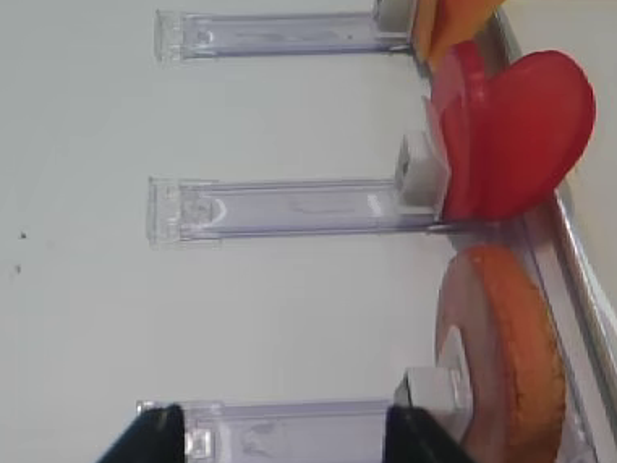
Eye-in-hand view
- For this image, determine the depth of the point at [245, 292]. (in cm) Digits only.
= 37.6
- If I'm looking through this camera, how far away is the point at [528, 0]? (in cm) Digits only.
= 52.6
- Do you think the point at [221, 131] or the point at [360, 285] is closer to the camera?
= point at [360, 285]
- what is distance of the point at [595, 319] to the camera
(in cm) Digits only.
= 36.6
